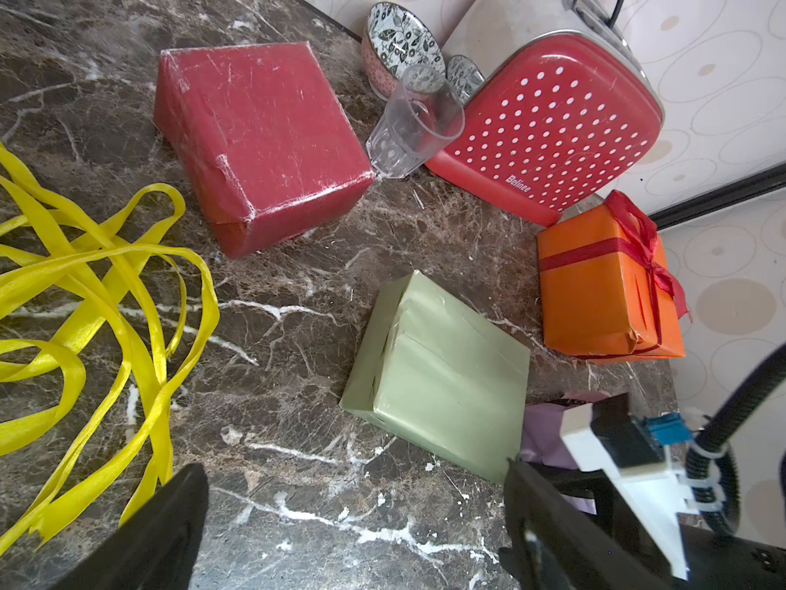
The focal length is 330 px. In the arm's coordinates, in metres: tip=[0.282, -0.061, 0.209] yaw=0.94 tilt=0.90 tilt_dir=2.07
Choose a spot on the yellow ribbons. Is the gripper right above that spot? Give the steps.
Yellow ribbons: at (39, 291)
Spot straight below the gripper: (235, 437)
Offset right in the image ~ -0.136 m
Offset up in the image ~ 0.090 m
Image right, in the arm's axes = (cos(yaw), sin(yaw)) = (cos(0.94), sin(0.94)) = (0.590, 0.808)
Image up, in the arm's axes = (-sin(yaw), cos(yaw)) = (-0.808, 0.590)
Move = offset right * image right + offset up * image up = -0.136 * (0.590, 0.808) + 0.090 * (-0.808, 0.590) = (-0.153, -0.057) m
Target = tip + move = (0.282, -0.061) + (-0.153, -0.057) = (0.129, -0.118) m
Length of the move = sqrt((-0.153)**2 + (-0.057)**2) = 0.163 m
Lined up (within 0.02 m)? 0.163 >= 0.02, so no
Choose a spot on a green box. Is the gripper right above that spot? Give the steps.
Green box: at (441, 367)
Spot straight below the gripper: (235, 437)
Offset right in the image ~ 0.160 m
Offset up in the image ~ 0.052 m
Image right, in the arm's axes = (cos(yaw), sin(yaw)) = (cos(0.94), sin(0.94)) = (0.590, 0.808)
Image up, in the arm's axes = (-sin(yaw), cos(yaw)) = (-0.808, 0.590)
Move = offset right * image right + offset up * image up = 0.160 * (0.590, 0.808) + 0.052 * (-0.808, 0.590) = (0.052, 0.160) m
Target = tip + move = (0.282, -0.061) + (0.052, 0.160) = (0.334, 0.099) m
Length of the move = sqrt(0.052**2 + 0.160**2) = 0.168 m
Lined up (within 0.02 m)? 0.168 >= 0.02, so no
